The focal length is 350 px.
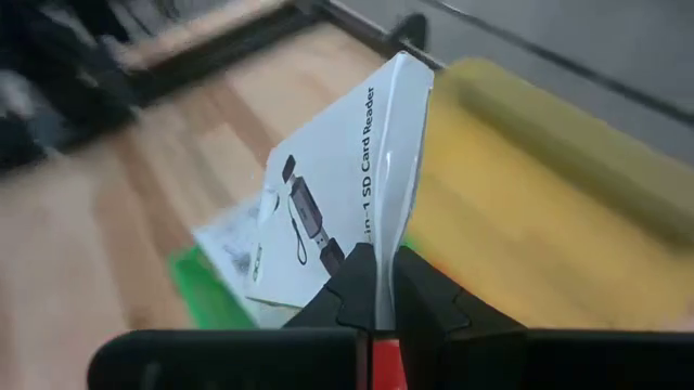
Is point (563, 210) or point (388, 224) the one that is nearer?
point (388, 224)

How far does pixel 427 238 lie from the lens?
31.7 centimetres

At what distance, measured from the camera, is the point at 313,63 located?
0.507m

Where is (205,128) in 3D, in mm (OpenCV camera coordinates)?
(-181, -88, 444)

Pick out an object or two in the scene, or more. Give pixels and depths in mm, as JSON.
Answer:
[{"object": "white printed flat packet", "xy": [337, 185], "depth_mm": 132}]

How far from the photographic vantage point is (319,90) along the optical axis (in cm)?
46.7

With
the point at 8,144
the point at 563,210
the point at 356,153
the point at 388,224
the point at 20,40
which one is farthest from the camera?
the point at 8,144

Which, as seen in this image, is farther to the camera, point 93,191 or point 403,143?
point 93,191

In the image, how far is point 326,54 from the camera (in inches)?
20.33

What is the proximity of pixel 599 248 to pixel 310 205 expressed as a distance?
0.275 metres

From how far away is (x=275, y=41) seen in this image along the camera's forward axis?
0.549m

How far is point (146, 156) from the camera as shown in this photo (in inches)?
16.68

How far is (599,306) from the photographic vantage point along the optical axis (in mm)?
270

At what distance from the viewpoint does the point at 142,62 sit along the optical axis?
52.8 centimetres

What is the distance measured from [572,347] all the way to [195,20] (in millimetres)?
731

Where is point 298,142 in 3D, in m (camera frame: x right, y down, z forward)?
(-0.025, -0.028, 0.176)

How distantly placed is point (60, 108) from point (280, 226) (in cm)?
42.6

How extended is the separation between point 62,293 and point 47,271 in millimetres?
36
